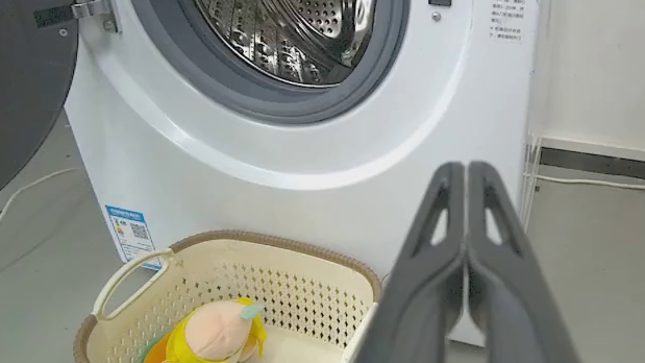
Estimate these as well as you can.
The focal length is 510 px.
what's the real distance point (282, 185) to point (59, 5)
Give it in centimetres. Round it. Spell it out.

thirty-one centimetres

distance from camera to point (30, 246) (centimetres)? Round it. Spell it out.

one hundred four centimetres

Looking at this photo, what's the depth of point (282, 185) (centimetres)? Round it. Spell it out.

sixty-six centimetres

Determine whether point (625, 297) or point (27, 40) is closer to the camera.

point (27, 40)

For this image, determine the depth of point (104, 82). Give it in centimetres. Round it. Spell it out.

seventy-one centimetres

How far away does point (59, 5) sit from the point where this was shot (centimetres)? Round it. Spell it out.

sixty-two centimetres

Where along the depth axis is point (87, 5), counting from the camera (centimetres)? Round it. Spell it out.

sixty-four centimetres

